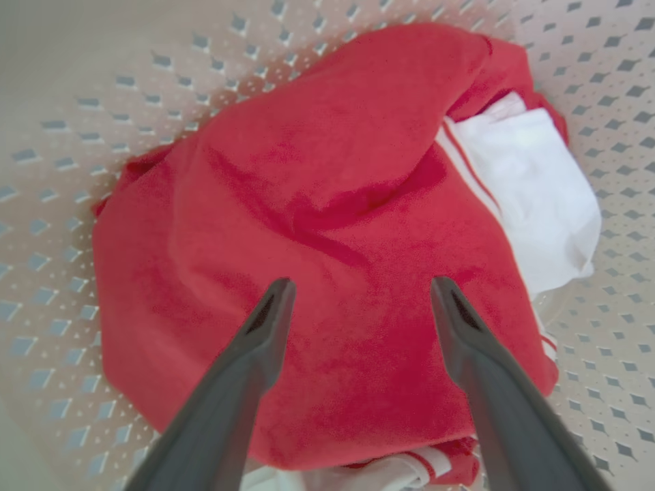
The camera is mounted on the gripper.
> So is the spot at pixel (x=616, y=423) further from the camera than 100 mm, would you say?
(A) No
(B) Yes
B
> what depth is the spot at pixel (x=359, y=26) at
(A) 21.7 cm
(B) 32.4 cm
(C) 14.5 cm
C
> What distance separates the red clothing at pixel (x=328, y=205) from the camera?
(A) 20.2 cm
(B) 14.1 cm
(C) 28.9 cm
B
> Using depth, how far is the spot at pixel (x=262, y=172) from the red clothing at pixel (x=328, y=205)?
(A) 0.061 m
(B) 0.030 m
B
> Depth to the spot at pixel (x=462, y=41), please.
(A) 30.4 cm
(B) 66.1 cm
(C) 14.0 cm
C
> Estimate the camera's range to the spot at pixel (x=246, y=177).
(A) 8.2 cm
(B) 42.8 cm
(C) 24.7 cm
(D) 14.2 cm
D
